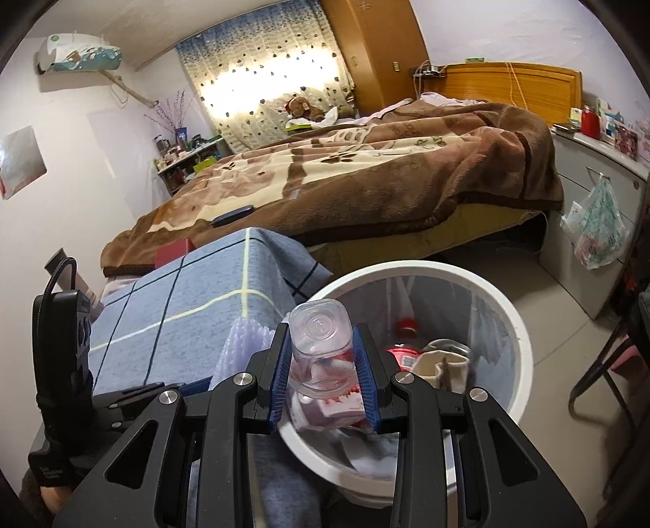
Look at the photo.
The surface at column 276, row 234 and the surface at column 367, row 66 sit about 1833 millimetres from each other.
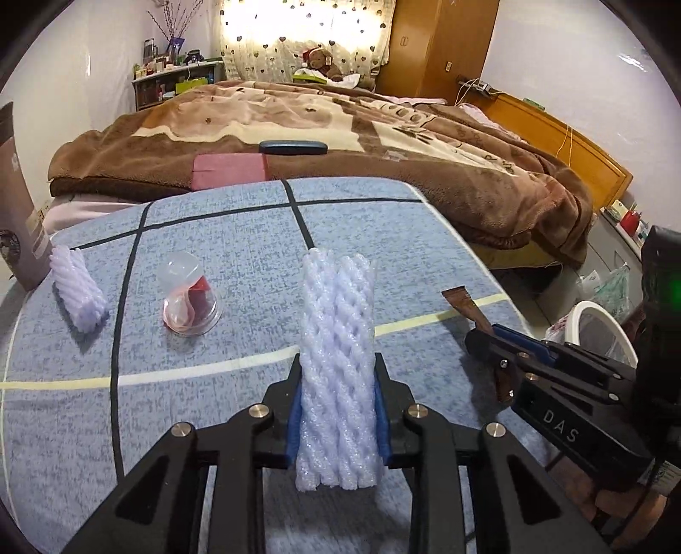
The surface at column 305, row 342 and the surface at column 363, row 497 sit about 86 millimetres from each other.
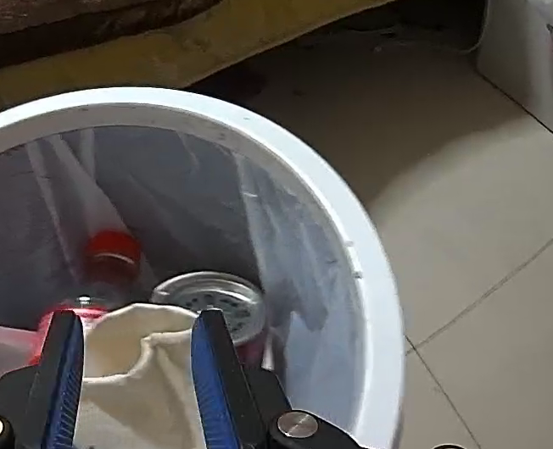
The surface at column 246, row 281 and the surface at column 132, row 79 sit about 402 millimetres from each other.
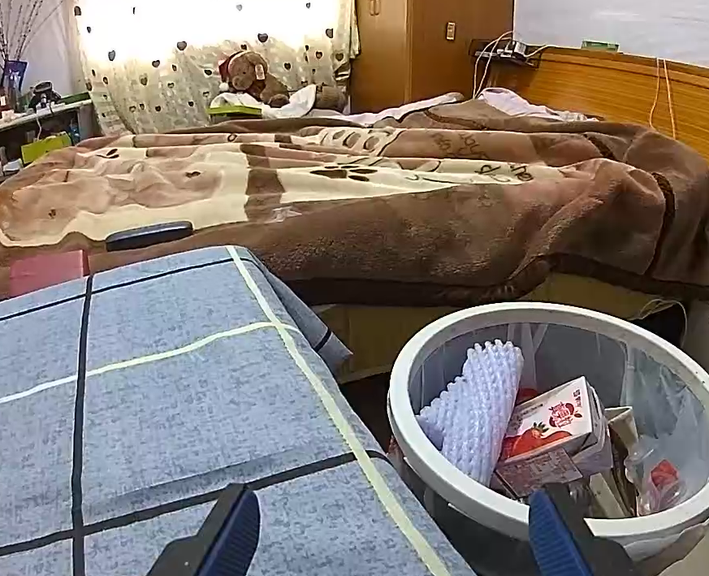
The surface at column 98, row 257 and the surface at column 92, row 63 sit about 2052 millimetres from each other.
